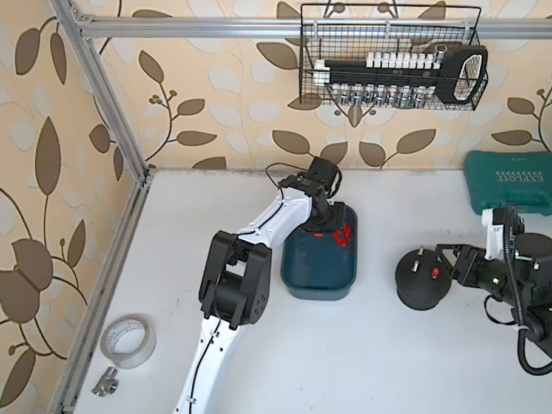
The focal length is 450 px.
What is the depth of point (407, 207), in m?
1.167
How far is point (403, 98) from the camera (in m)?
0.898
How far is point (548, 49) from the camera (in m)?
0.993
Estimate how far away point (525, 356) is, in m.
0.610
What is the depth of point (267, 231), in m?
0.703
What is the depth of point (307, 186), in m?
0.837
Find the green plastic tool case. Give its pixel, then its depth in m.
(531, 182), 1.137 m
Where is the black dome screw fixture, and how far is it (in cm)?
(417, 279), 90.3 cm
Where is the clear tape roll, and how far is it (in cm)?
(129, 340), 92.4 cm
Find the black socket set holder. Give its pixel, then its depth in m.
(406, 78), 0.860 m
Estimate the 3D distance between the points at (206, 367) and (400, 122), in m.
0.764
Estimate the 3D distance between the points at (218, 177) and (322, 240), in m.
0.356
